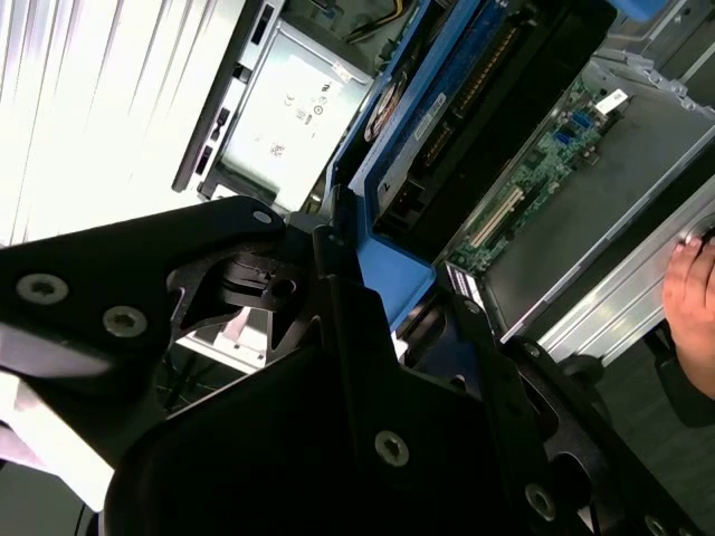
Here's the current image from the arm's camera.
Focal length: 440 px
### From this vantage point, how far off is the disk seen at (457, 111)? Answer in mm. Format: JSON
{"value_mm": 121}

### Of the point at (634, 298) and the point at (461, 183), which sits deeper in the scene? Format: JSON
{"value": "point at (634, 298)"}

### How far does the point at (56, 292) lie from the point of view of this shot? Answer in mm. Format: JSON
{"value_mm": 66}

